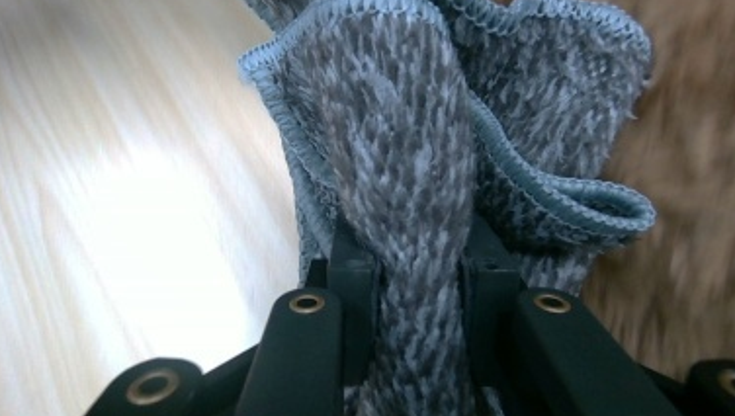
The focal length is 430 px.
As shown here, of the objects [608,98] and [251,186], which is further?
[251,186]

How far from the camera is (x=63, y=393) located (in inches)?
6.11

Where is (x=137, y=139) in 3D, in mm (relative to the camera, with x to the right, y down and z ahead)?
(-102, -30, 188)

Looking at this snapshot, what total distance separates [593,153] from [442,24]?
0.154ft

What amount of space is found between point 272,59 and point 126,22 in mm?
165

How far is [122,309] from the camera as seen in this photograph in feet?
0.541

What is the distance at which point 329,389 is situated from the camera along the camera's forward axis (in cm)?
5.2

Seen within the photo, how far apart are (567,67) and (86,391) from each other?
18.7cm

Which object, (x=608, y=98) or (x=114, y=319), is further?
(x=114, y=319)

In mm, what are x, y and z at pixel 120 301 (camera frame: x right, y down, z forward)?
(-97, 37, 166)

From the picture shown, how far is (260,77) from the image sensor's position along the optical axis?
0.309 ft

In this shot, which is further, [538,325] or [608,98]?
[608,98]

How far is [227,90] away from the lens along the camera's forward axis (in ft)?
0.643

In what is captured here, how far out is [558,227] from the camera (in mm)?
96

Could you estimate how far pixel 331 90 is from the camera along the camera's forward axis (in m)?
0.076

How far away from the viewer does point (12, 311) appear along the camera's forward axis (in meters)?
0.165

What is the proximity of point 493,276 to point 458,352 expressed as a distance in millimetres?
16

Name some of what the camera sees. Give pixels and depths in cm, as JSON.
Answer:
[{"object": "cloth", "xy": [405, 151], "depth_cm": 7.5}]
